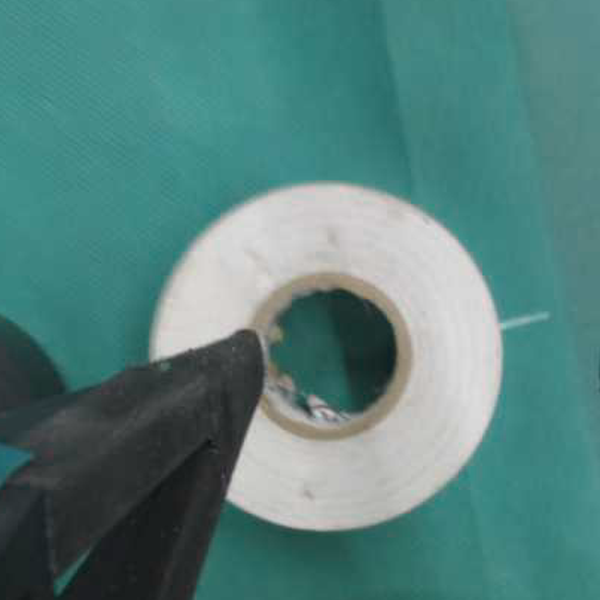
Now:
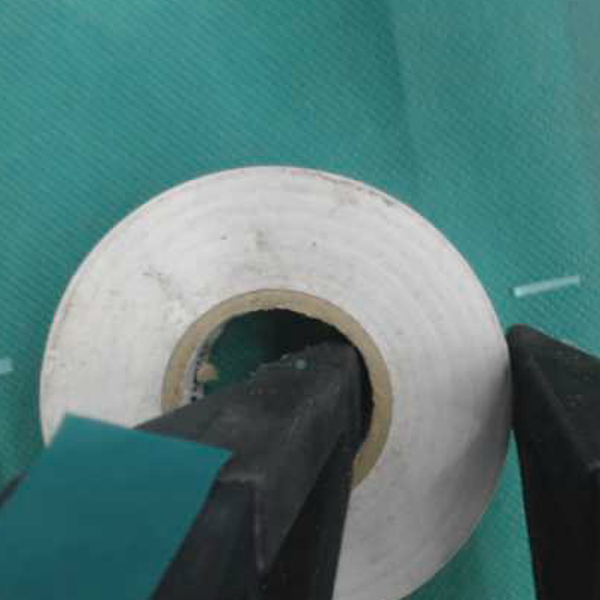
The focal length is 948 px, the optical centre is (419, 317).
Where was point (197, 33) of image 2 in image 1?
[259, 140]
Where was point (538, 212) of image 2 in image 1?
[516, 266]
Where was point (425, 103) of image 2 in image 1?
[428, 187]
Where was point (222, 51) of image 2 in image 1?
[278, 153]
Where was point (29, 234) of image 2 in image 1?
[134, 290]
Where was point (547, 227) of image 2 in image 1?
[523, 277]
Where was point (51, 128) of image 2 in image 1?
[151, 212]
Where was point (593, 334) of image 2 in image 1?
[561, 358]
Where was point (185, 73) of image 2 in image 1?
[251, 169]
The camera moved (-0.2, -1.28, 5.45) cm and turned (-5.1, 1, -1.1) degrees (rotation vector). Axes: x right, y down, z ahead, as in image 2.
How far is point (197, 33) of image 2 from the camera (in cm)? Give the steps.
Same point in image 1: (259, 140)
Lens distortion: small
With the camera's turn undone = (259, 140) rotated by (5.1, -1, 1.1) degrees = (243, 47)
Shift in x = 243 − 197 = 46 px
Pixels from centre = 243 − 419 = -176 px
Depth = (focal length × move right − pixels from centre × move ahead) ÷ shift = (948 × (-0.2) − (-176) × 5.45) ÷ 46 = (-189.6 − (-959.2)) ÷ 46 = 769.6 ÷ 46 = 16.7 cm
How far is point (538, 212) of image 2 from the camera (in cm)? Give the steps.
Same point in image 1: (516, 266)
Lens distortion: small
With the camera's turn undone = (516, 266) rotated by (5.1, -1, 1.1) degrees = (502, 183)
Shift in x = 502 − 538 = -36 px
Pixels from centre = 502 − 419 = 83 px
Depth = (focal length × move right − pixels from centre × move ahead) ÷ shift = (948 × (-0.2) − 83 × 5.45) ÷ (-36) = (-189.6 − 452.35) ÷ (-36) = -641.95 ÷ (-36) = 17.8 cm
